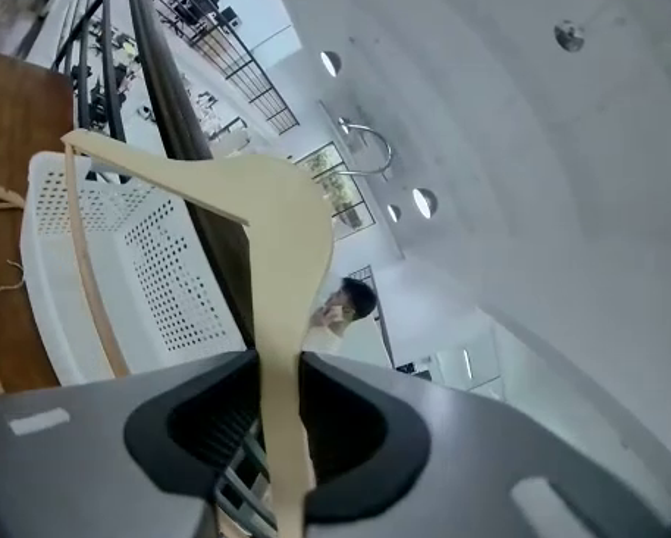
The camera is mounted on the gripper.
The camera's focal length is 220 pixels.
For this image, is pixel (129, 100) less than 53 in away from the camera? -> no
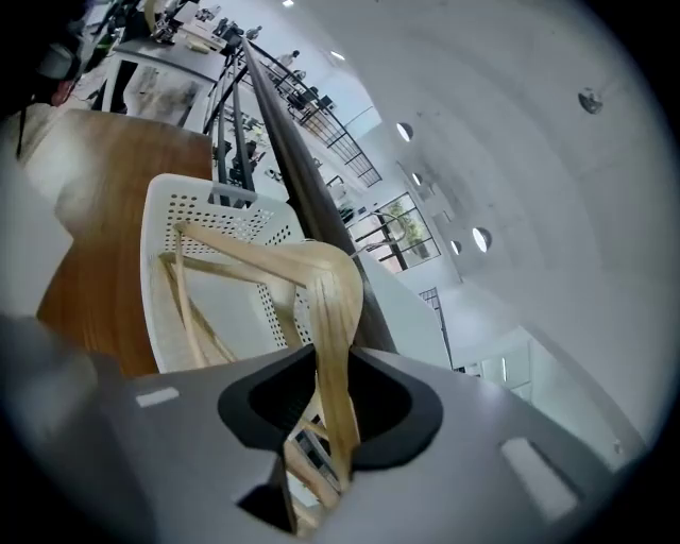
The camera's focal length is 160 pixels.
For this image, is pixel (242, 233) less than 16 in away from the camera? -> yes
